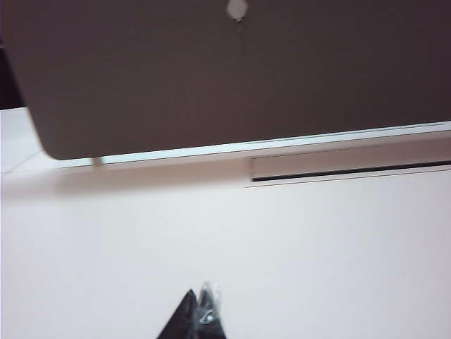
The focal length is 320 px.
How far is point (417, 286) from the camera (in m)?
0.295
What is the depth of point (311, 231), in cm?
38.6
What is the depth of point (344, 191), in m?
0.456
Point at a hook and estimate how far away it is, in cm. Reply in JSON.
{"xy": [237, 11], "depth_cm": 51.9}
